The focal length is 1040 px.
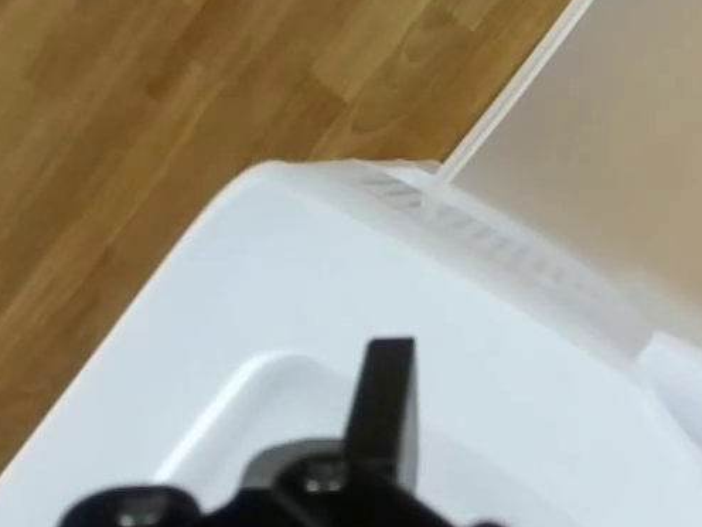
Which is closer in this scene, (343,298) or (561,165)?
(343,298)

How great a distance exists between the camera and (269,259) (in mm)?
230

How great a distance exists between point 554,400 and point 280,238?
68mm

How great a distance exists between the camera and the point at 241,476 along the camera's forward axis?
24.2cm

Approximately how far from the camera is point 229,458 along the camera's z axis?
0.793 feet

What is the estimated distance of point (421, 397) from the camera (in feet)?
0.741

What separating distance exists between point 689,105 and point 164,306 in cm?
22.0

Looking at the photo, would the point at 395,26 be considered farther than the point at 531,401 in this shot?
Yes

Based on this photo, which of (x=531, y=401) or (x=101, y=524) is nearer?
(x=101, y=524)

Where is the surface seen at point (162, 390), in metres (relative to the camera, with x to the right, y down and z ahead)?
(-0.041, 0.028, 0.239)

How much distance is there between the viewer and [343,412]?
0.766 ft

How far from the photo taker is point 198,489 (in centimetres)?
24.4

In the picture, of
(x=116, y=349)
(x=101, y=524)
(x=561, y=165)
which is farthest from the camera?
(x=561, y=165)

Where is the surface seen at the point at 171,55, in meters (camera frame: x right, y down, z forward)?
(-0.089, -0.106, 0.548)

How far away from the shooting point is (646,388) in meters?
0.219

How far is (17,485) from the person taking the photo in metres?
0.249

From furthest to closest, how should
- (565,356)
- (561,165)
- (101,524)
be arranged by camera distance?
(561,165) → (565,356) → (101,524)

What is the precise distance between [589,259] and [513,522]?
17.1 cm

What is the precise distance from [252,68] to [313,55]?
0.032 meters

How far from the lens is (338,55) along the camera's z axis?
1.747 ft

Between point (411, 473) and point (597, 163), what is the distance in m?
0.257

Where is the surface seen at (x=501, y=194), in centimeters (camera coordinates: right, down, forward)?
(5.6, -2.5, 38.1)

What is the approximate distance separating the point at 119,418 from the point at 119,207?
33.1 centimetres
